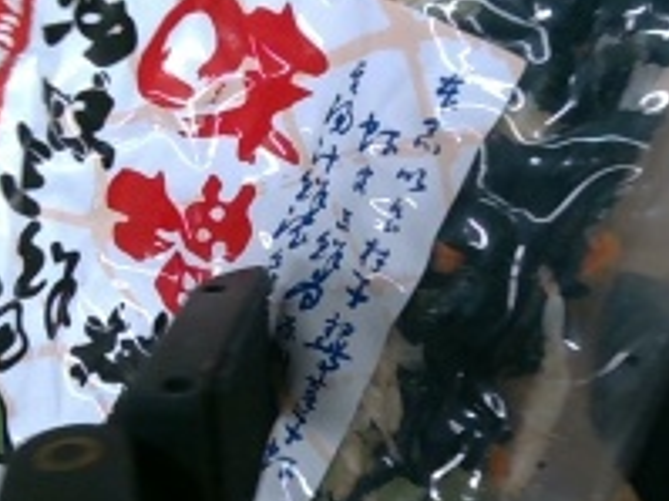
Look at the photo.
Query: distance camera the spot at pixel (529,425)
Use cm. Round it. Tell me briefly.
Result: Looks like 10 cm.
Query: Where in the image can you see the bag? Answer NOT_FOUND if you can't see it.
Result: (166,112)
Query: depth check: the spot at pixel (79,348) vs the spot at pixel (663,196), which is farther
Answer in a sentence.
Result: I think the spot at pixel (79,348).
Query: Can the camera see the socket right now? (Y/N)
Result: N.
